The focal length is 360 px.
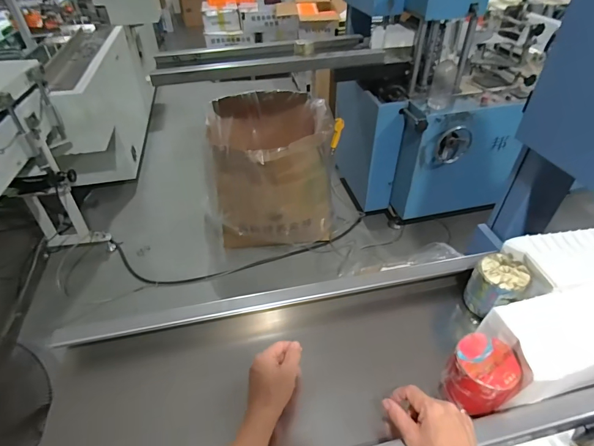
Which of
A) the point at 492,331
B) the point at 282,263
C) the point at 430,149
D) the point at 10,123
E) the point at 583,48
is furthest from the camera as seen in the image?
the point at 282,263

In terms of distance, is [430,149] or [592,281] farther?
[430,149]

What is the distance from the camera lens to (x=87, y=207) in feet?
7.503

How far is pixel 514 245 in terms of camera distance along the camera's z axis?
64.9cm

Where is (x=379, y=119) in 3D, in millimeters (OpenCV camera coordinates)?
(405, -509, 1748)

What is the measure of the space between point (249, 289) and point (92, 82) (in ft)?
4.631

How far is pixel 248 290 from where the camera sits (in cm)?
185.1

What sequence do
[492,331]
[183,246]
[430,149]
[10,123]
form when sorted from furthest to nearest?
1. [183,246]
2. [430,149]
3. [10,123]
4. [492,331]

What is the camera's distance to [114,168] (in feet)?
7.655

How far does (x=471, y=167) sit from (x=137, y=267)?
1869mm

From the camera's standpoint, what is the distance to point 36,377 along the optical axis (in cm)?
128.6

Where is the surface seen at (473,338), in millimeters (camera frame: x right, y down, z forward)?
(267, 174, 539)

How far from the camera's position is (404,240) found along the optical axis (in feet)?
7.034

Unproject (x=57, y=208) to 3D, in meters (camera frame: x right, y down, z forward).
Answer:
(-1.307, -0.079, 1.945)

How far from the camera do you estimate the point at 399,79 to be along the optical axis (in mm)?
1722

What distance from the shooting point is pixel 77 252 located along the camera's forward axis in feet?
6.326

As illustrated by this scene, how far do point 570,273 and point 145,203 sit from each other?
2.262 metres

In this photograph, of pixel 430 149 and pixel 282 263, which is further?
pixel 282 263

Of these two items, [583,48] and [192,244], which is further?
[192,244]

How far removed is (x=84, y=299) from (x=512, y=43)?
254.5 cm

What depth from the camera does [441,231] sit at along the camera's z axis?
2150 millimetres

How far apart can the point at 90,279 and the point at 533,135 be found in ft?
6.638

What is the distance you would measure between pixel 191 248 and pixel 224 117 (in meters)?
0.823
